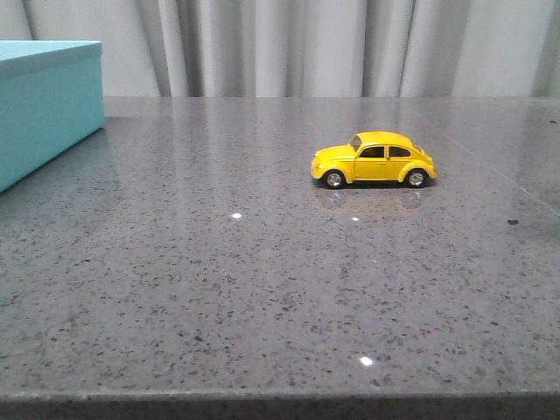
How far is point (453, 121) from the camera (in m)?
0.831
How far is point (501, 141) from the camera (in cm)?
79.2
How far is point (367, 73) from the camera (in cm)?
77.6
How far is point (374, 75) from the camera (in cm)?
76.6
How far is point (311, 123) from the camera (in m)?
0.801
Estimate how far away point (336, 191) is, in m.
0.358
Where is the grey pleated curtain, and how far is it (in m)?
(151, 48), 0.787 m
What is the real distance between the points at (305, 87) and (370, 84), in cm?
11.7
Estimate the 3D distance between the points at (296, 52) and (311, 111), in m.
0.116
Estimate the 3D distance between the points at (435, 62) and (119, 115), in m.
0.562
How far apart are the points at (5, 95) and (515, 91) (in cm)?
76.6
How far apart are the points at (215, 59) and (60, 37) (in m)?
0.265
